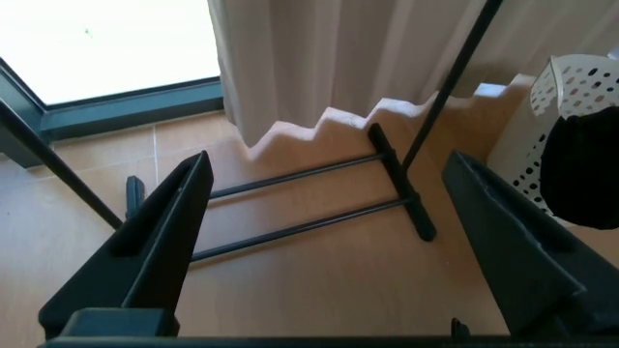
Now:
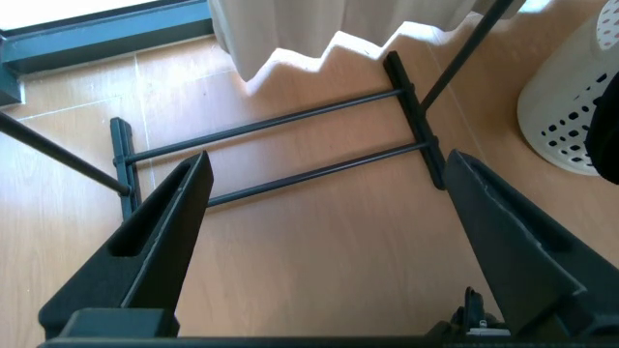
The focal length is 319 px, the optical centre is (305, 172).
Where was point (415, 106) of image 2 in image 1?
[397, 168]
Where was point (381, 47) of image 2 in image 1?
[365, 119]
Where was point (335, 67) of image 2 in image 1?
[326, 136]
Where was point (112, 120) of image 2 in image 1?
[129, 178]
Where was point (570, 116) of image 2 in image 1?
[526, 171]
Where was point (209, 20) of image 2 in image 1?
[220, 98]
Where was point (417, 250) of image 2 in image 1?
[408, 298]
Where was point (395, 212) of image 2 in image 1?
[384, 261]
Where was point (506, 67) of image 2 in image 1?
[473, 136]
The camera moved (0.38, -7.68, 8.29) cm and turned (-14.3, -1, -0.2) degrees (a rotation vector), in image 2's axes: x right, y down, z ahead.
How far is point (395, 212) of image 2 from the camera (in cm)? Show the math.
Same point in image 1: (384, 261)
Lens distortion: small
With the camera's turn undone = (384, 261) rotated by (14.3, 1, 0.2) degrees = (387, 180)
Disparity in y = 180 − 212 = -32 px
Pixels from centre = 180 − 172 = 8 px
Depth = (focal length × move down − pixels from centre × move ahead) / disparity = (319 × (-7.68) − 8 × 8.29) / (-32) = (-2449.92 − 66.32) / (-32) = -2516.24 / (-32) = 78.6 cm
